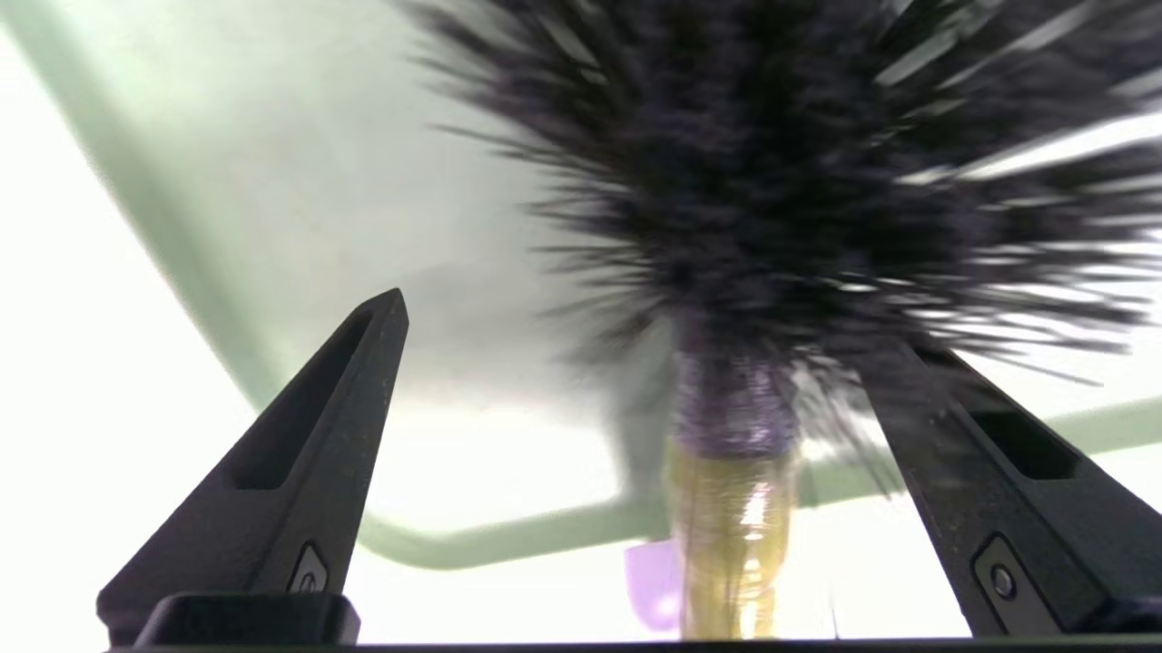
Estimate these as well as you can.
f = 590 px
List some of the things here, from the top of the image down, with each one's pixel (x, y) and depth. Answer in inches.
- black bristle brush: [786, 187]; 4.3 in
- purple plastic object: [654, 570]; 7.2 in

